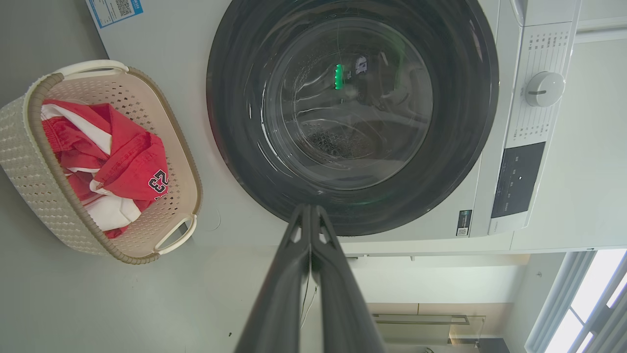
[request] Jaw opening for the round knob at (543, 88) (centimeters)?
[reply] 5.7 centimeters
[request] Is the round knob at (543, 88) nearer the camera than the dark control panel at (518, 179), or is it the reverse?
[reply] the round knob
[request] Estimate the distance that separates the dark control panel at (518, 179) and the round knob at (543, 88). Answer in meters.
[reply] 0.164 meters
